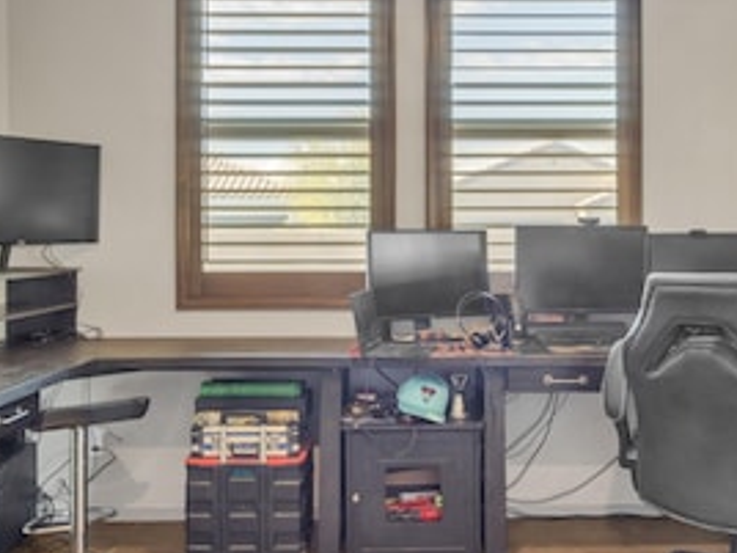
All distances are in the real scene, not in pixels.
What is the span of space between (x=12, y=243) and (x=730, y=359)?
2.61m

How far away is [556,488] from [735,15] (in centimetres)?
225

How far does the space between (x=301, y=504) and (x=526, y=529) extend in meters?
1.02

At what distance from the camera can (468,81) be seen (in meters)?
3.56

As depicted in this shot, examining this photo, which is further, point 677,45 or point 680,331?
point 677,45

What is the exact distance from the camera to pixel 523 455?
11.8 ft

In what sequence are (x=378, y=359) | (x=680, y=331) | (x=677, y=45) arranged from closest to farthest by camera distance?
(x=680, y=331) → (x=378, y=359) → (x=677, y=45)

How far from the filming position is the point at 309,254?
364 centimetres

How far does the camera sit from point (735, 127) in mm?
3475

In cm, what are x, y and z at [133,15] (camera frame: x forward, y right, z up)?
(358, -103, 116)

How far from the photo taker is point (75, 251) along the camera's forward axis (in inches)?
144

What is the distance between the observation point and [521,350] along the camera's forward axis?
121 inches

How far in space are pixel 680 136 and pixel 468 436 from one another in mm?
1653

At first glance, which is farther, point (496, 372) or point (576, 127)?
point (576, 127)

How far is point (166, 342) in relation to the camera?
11.4 feet

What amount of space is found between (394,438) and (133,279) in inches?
55.9

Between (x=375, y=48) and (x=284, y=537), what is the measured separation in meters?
2.07

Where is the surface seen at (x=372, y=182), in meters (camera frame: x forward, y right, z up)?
(3.60, 0.03, 0.42)

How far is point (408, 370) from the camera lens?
3093 mm

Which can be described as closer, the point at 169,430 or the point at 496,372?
the point at 496,372

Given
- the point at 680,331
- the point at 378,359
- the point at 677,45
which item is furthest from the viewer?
the point at 677,45

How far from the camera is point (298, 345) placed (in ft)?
11.0

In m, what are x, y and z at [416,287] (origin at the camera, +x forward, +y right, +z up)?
(3.31, 0.21, -0.04)
